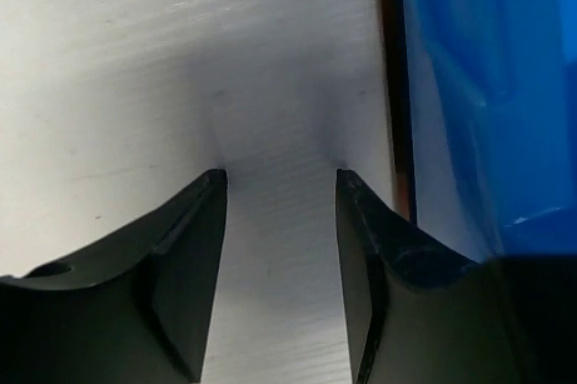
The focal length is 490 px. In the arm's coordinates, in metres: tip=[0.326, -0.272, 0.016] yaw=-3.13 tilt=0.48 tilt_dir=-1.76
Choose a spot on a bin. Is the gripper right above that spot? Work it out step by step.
Bin: at (469, 8)
Spot straight below the gripper: (279, 176)
Gap right in the image ≈ 0.030 m
Gap up in the image ≈ 0.060 m
Image right, in the arm's axes = (cos(yaw), sin(yaw)) = (cos(-3.13), sin(-3.13)) = (-1.000, -0.012)
Image up, in the arm's axes = (-sin(yaw), cos(yaw)) = (0.012, -1.000)
Move = gap right × image right + gap up × image up = 0.030 × (-1.000, -0.012) + 0.060 × (0.012, -1.000) = (-0.029, -0.060) m
Goal = tip + move = (0.326, -0.272) + (-0.029, -0.060) = (0.297, -0.332) m
Distance to move = √((-0.029)² + (-0.060)²) = 0.067 m
Lined up (within 0.02 m)? 0.067 ≥ 0.02, so no
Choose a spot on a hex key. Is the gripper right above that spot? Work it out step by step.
Hex key: at (397, 95)
Spot straight below the gripper: (279, 176)
Gap right in the image ≈ 0.034 m
Gap up in the image ≈ 0.026 m
Image right, in the arm's axes = (cos(yaw), sin(yaw)) = (cos(-3.13), sin(-3.13)) = (-1.000, -0.012)
Image up, in the arm's axes = (-sin(yaw), cos(yaw)) = (0.012, -1.000)
Move = gap right × image right + gap up × image up = 0.034 × (-1.000, -0.012) + 0.026 × (0.012, -1.000) = (-0.034, -0.026) m
Goal = tip + move = (0.326, -0.272) + (-0.034, -0.026) = (0.292, -0.298) m
Distance to move = √((-0.034)² + (-0.026)²) = 0.043 m
Lined up (within 0.02 m)? 0.043 ≥ 0.02, so no
